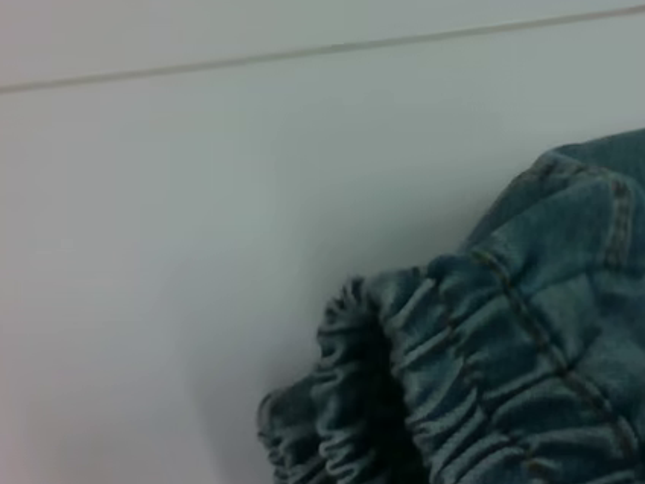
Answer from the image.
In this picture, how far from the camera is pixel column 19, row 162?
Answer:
29.9 centimeters
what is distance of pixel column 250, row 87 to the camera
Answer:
33.1 centimeters
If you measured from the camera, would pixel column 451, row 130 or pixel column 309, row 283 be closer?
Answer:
pixel column 309, row 283
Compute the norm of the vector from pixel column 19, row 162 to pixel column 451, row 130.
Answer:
14.9 centimeters
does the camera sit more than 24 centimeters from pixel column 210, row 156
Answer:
yes
